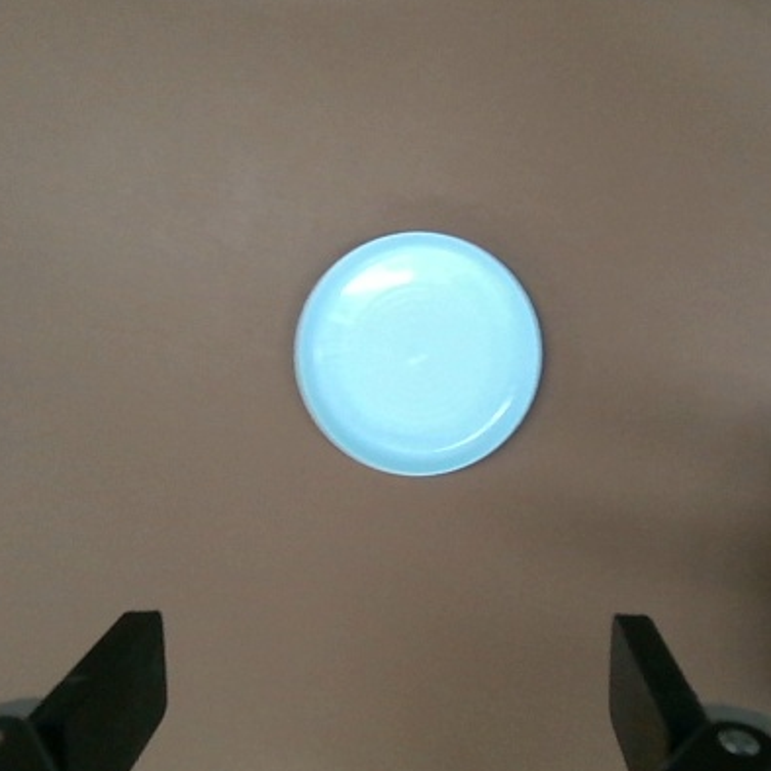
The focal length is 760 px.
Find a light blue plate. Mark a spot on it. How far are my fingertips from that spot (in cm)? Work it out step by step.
Where the fingertips would meet: at (387, 657), depth ≈ 16.4 cm
Light blue plate: at (417, 351), depth ≈ 59.2 cm
Ahead = object depth - fingertip depth = 59.2 - 16.4 = 42.8 cm
Right of the fingertips ≈ -0.3 cm
Down from the fingertips ≈ -7.7 cm
Total distance = √(ahead² + right² + down²) = √(42.8² + (-0.3)² + (-7.7)²) = 43.5 cm
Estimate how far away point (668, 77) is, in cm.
57.5
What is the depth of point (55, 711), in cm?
11.5
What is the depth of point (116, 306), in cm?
61.0
